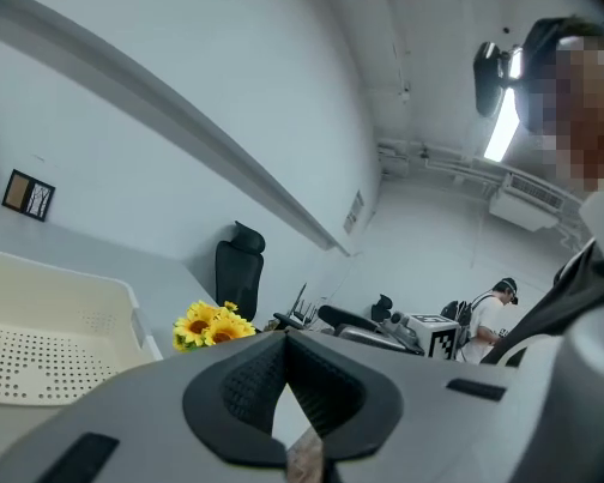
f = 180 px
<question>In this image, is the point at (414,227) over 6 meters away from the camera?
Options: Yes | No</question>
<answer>No</answer>
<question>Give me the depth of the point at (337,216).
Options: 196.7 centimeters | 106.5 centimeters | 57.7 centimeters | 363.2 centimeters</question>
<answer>196.7 centimeters</answer>
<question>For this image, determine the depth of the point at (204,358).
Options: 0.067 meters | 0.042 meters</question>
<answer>0.067 meters</answer>
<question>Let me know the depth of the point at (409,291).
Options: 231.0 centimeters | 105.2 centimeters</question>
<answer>231.0 centimeters</answer>
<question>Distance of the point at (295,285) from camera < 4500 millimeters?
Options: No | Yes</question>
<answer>Yes</answer>
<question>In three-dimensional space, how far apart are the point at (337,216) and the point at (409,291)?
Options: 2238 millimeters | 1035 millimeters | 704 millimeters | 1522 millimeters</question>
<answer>1522 millimeters</answer>
